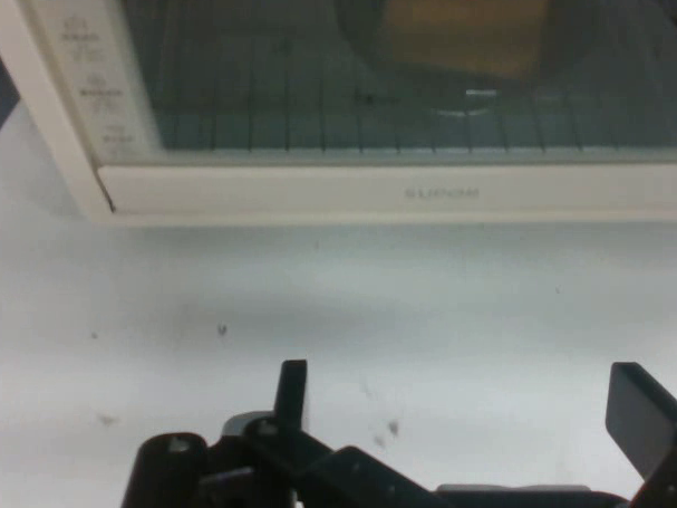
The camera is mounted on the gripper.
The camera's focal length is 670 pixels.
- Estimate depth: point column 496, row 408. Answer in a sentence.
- The camera depth at point column 496, row 408 is 39.6 centimetres.
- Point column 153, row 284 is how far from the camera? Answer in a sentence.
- The distance from the camera to point column 153, row 284 is 43.2 centimetres.
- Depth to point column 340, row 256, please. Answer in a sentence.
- Point column 340, row 256 has a depth from the camera of 44.6 centimetres.
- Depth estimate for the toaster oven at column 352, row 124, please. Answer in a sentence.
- Looking through the camera, the toaster oven at column 352, row 124 is about 46.8 centimetres away.
